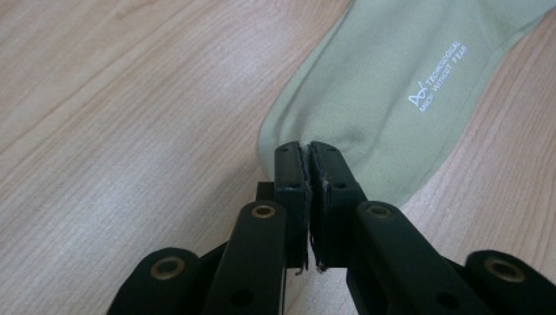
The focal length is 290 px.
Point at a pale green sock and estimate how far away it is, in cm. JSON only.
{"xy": [380, 93], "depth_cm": 12.6}
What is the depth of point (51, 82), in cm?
12.2
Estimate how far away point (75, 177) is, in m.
0.114
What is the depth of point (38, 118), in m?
0.119
